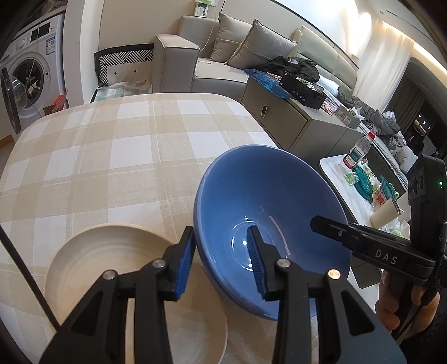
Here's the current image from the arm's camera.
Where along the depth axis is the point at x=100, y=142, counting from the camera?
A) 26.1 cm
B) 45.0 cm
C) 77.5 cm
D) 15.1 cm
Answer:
A
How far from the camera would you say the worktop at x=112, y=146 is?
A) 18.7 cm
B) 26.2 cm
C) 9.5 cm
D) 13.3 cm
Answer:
B
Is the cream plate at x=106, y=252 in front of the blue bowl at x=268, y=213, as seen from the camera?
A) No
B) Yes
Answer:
B
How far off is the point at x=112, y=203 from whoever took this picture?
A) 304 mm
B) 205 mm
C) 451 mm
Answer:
B
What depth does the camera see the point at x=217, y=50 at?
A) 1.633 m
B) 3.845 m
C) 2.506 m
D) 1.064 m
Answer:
D
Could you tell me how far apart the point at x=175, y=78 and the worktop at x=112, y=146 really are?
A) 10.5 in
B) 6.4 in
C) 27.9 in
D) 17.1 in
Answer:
C
